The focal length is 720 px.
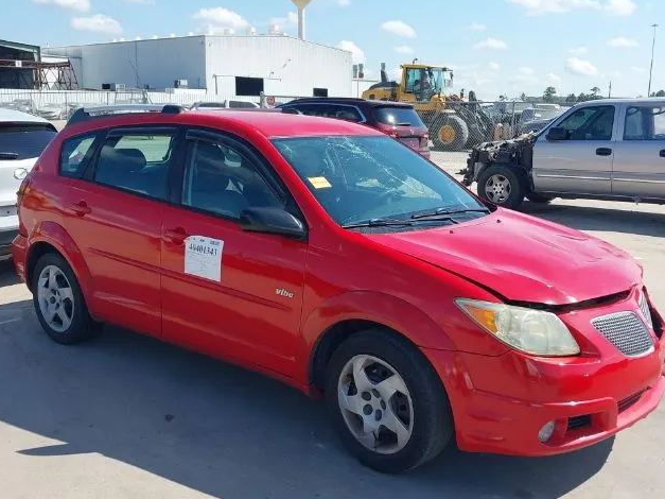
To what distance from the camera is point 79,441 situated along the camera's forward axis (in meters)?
3.90

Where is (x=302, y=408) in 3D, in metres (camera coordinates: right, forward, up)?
(-0.18, 4.31, -0.95)

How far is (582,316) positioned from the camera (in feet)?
10.7

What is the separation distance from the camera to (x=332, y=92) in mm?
61529

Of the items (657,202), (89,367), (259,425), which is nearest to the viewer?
(259,425)

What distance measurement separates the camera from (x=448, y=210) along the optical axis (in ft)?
14.1

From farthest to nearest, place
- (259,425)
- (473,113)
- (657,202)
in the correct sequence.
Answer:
(473,113) > (657,202) > (259,425)

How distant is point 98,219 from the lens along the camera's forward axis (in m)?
4.89

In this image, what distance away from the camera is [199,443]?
12.7 ft

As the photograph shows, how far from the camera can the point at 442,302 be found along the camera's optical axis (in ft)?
10.5

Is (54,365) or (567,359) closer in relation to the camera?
(567,359)

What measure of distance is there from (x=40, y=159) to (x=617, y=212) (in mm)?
9597

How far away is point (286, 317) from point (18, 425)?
1.69m

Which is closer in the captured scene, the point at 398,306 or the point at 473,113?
the point at 398,306

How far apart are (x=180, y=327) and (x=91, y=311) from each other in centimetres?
102

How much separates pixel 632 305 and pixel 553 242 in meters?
0.58

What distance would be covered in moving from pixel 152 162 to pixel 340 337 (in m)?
1.87

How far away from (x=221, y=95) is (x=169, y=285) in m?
46.6

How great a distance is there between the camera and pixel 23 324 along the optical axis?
5895 mm

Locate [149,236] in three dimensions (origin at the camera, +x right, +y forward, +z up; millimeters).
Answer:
(-1135, 4491, 82)

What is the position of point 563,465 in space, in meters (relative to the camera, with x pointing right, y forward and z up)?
(1.18, 3.65, -1.10)

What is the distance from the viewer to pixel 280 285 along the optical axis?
378 cm
